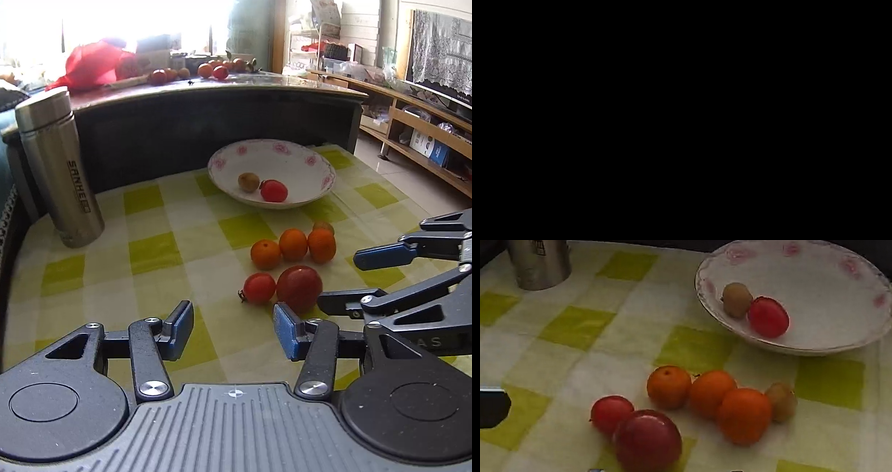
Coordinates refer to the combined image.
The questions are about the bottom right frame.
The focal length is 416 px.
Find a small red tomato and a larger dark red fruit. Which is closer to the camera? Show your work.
Small red tomato: at (611, 414), depth: about 27.0 cm
Larger dark red fruit: at (647, 442), depth: about 24.1 cm
Compare the depths: 24.1 < 27.0
Closer to the camera: larger dark red fruit
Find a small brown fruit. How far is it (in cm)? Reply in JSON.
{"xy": [736, 300], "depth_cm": 34.3}
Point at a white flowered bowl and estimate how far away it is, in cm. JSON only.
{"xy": [856, 309], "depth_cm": 34.8}
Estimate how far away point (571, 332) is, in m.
0.368
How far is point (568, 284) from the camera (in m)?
0.429
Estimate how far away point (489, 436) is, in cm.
28.4
